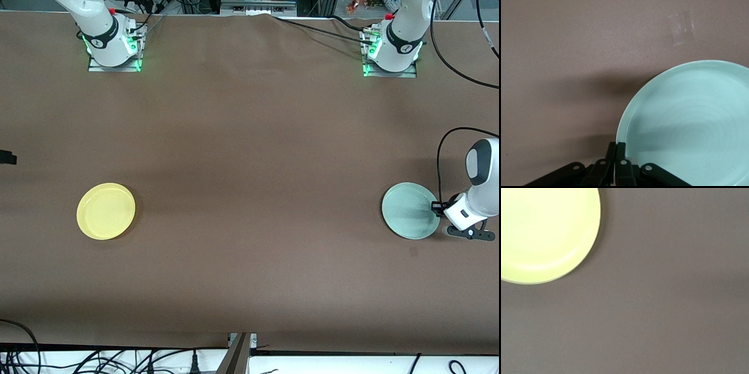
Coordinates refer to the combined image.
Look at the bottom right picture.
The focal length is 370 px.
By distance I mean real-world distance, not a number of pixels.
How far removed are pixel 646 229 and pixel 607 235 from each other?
47 millimetres

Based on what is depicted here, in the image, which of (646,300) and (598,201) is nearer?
(598,201)

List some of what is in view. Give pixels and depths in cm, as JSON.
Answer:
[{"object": "yellow plate", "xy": [519, 200], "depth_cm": 43.2}]

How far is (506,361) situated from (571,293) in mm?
147

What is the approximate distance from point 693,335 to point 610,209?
0.20m

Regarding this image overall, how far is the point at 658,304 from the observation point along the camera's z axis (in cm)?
47.6

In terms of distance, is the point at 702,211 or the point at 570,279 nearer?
the point at 702,211

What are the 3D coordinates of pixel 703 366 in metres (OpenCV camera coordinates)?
(0.110, 0.121, 0.509)

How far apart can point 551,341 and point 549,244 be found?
5.49 inches

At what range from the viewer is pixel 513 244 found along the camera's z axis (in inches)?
17.84

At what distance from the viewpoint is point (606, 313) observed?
0.49 metres

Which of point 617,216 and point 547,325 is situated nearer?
point 617,216

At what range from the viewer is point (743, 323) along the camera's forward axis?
0.48 meters

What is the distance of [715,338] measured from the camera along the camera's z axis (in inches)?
19.32

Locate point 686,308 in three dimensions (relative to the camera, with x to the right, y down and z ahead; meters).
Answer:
(0.080, 0.037, 0.477)

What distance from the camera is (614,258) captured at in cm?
45.6

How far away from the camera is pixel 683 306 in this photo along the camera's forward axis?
0.47m

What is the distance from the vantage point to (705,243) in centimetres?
44.2
